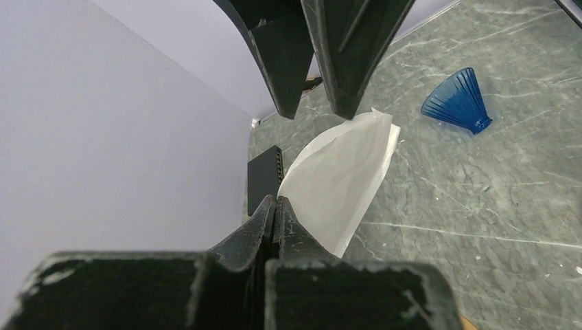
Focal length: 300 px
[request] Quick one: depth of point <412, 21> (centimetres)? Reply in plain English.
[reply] Point <412, 21> appears at a camera distance of 65.1 centimetres.
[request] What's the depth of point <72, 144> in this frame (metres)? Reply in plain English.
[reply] Looking through the camera, point <72, 144> is about 0.505 metres away.
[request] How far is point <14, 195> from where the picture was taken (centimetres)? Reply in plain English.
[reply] Relative to the camera, point <14, 195> sits at a depth of 42.3 centimetres.
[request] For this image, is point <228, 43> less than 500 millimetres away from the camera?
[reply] no
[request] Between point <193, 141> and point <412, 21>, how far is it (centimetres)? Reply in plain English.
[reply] The Euclidean distance from point <412, 21> to point <193, 141> measures 57.3 centimetres.
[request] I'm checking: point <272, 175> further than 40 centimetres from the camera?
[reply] yes
